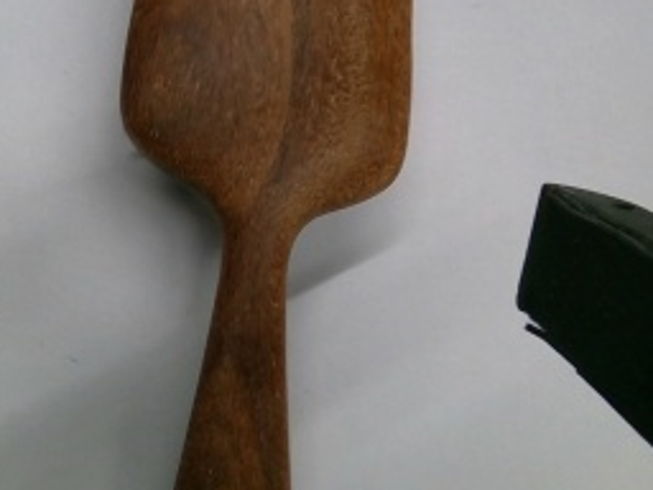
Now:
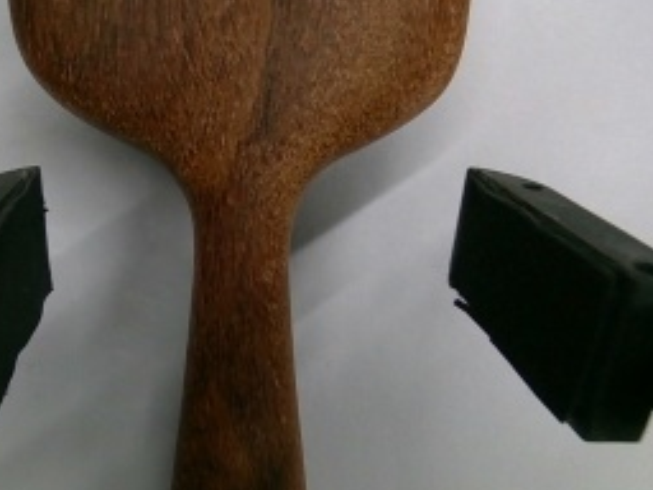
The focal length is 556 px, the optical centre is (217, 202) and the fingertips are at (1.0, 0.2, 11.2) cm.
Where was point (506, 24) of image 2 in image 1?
[432, 167]
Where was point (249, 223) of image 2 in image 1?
[263, 239]
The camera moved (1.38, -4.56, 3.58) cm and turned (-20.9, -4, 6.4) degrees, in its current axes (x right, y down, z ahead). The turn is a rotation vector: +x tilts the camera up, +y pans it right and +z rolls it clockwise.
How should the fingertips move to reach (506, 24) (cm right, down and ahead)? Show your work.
Same point in image 1: (432, 167)
Lens distortion: small
Without the rotation = (432, 167) rotated by (20.9, 4, -6.4) degrees = (486, -87)
Disparity in y = -87 - 24 = -111 px
Pixels from centre = -87 - 202 = -289 px
Depth = (focal length * move down - pixels from centre * move ahead) / disparity = (556 * (-4.56) - (-289) * 3.58) / (-111) = (-2535.36 - (-1034.62)) / (-111) = -1500.74 / (-111) = 13.5 cm
Right of the camera = (x - centre x) * depth / focal length = (506 - 217) * 13.5 / 556 = 7.0 cm
Down from the camera = (y - centre y) * depth / focal length = (24 - 202) * 13.5 / 556 = -4.3 cm
From the fingertips = (right, down, depth) - fingertips = (7.0, -4.3, 13.5) - (1.0, 0.2, 11.2) = (6.0, -4.5, 2.3) cm
Would closing now pinch that exact spot? no
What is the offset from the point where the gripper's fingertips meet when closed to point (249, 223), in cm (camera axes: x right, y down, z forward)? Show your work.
Same point in image 1: (263, 239)
Lens distortion: small
Without the rotation = (263, 239) rotated by (20.9, 4, -6.4) degrees = (298, 23)
Disparity in y = 23 - 223 = -200 px
Pixels from centre = 23 - 202 = -179 px
Depth = (focal length * move down - pixels from centre * move ahead) / disparity = (556 * (-4.56) - (-179) * 3.58) / (-200) = (-2535.36 - (-640.82)) / (-200) = -1894.54 / (-200) = 9.5 cm
Right of the camera = (x - centre x) * depth / focal length = (249 - 217) * 9.5 / 556 = 0.5 cm
Down from the camera = (y - centre y) * depth / focal length = (223 - 202) * 9.5 / 556 = 0.4 cm
From the fingertips = (right, down, depth) - fingertips = (0.5, 0.4, 9.5) - (1.0, 0.2, 11.2) = (-0.5, 0.2, -1.7) cm
Would closing now pinch that exact spot? yes
